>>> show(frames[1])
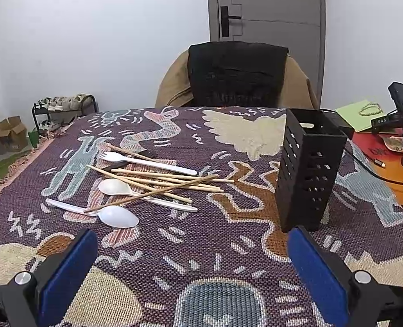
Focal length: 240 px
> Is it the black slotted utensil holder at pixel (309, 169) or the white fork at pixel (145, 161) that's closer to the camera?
The black slotted utensil holder.
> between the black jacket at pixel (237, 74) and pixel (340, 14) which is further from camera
Pixel (340, 14).
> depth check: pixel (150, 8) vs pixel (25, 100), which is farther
Pixel (25, 100).
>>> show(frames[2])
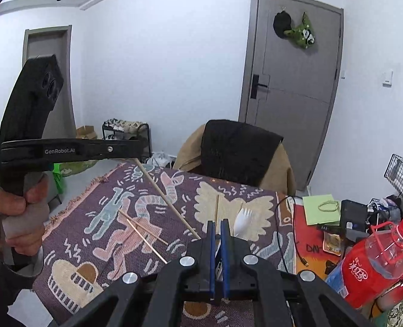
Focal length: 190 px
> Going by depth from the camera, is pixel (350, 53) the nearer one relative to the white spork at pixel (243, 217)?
No.
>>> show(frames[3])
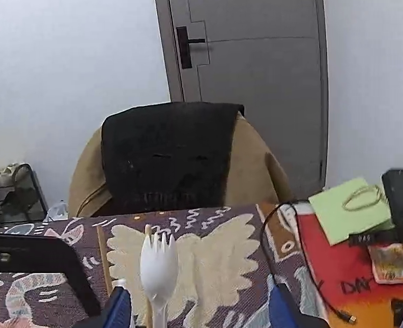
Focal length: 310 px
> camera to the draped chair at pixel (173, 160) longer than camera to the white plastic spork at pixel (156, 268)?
Yes.
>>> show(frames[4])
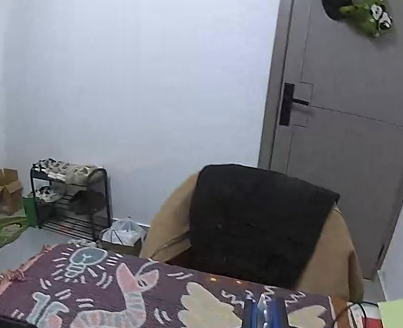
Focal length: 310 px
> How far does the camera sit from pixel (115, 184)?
2.06 meters.
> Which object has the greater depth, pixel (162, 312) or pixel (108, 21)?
Pixel (108, 21).
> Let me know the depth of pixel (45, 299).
0.48 meters.
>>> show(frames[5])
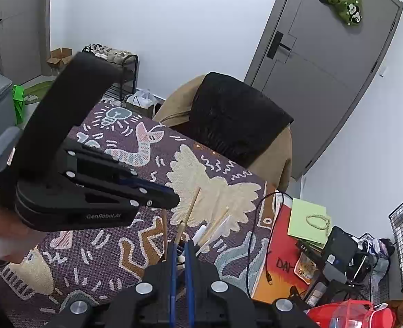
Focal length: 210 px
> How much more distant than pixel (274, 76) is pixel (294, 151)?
0.29 meters.
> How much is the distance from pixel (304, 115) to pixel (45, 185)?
1.79 meters.
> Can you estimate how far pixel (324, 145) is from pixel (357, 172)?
0.69 meters.
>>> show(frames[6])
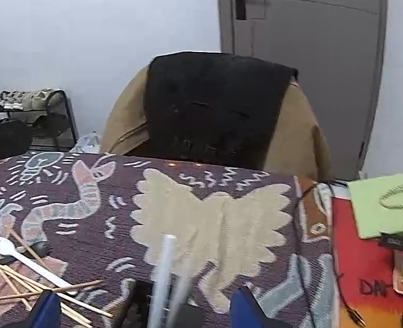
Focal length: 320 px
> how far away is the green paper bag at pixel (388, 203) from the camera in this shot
0.47 meters.
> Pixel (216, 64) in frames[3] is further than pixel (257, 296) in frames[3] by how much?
1.26 meters.
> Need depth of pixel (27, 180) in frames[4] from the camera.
2.36 meters.
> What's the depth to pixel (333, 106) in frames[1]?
1.51 meters.
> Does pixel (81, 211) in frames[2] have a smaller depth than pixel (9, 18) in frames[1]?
Yes.
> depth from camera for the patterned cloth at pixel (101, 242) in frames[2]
0.40 meters.
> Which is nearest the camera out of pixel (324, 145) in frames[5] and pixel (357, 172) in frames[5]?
Pixel (357, 172) in frames[5].
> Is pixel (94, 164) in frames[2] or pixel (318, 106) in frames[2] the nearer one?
Pixel (318, 106) in frames[2].
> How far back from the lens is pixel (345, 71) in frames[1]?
1.25 meters.
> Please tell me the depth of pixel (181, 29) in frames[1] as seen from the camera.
1.56 meters.
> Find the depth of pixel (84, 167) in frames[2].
2.07 meters.
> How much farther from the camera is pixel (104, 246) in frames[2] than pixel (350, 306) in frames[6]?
0.05 meters.
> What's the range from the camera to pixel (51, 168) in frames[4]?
1.98 meters.
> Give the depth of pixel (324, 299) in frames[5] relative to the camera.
0.30 meters.
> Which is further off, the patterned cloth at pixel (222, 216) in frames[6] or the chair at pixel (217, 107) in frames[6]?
The chair.
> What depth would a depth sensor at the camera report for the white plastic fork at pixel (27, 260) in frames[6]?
0.38 meters.
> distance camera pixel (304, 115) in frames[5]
1.56 meters.
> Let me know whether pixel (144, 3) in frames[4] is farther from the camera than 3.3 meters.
No.
